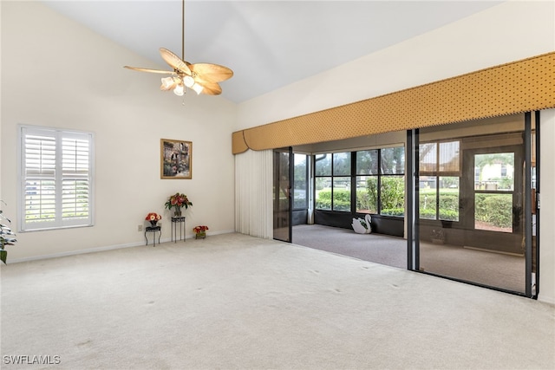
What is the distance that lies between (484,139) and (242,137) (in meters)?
4.87

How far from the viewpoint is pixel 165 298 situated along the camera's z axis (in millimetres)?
3168

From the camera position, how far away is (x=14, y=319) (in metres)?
2.67

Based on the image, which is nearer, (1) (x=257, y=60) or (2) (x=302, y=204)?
(1) (x=257, y=60)

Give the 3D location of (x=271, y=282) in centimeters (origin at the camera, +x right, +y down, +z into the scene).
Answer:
(-7, 128, 366)

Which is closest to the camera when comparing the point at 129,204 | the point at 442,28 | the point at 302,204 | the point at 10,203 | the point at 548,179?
the point at 548,179

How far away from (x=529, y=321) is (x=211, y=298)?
3157 millimetres

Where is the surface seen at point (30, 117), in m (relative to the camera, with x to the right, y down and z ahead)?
(-4.09, -1.12, 4.64)

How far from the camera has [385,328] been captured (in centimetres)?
250

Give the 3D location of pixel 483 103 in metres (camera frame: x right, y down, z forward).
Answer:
(2.44, -0.97, 3.31)

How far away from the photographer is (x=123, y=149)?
5578mm

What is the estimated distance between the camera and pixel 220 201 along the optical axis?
7.05m

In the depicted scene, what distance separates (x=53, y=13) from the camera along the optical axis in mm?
4832

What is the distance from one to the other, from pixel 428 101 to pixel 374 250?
2.95 metres

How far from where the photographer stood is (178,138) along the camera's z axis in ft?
20.7

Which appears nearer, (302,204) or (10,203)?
(10,203)

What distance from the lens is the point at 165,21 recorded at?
15.2 ft

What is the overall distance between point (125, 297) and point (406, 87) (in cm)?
457

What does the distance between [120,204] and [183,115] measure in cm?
235

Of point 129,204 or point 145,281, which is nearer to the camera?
point 145,281

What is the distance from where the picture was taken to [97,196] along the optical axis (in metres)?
5.29

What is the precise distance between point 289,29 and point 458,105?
2633 mm

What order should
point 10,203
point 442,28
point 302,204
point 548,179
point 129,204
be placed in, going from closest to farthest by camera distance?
point 548,179 → point 442,28 → point 10,203 → point 129,204 → point 302,204
